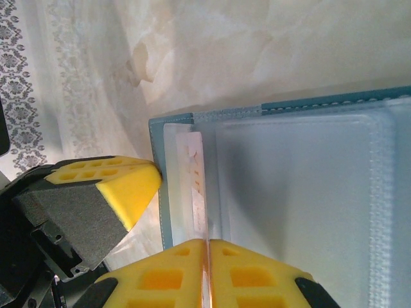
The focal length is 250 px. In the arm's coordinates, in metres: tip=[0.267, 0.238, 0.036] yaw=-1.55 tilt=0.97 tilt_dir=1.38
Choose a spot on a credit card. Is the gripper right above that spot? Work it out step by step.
Credit card: pixel (197, 180)
Spot straight below the gripper: (254, 230)
Offset right in the image ≈ -0.033 m
Offset up in the image ≈ 0.015 m
Image right, in the arm's axes = (cos(yaw), sin(yaw)) = (cos(-1.55), sin(-1.55)) = (0.021, -1.000)
Image up, in the arm's axes = (-sin(yaw), cos(yaw)) = (1.000, 0.021)
Move = offset right * image right + offset up * image up = -0.033 * (0.021, -1.000) + 0.015 * (1.000, 0.021) = (0.014, 0.033) m
Target = tip + move = (0.267, 0.238) + (0.014, 0.033) = (0.281, 0.271) m
Length of the move = sqrt(0.014^2 + 0.033^2) = 0.036 m
Lined up (within 0.02 m)? 0.036 >= 0.02, so no
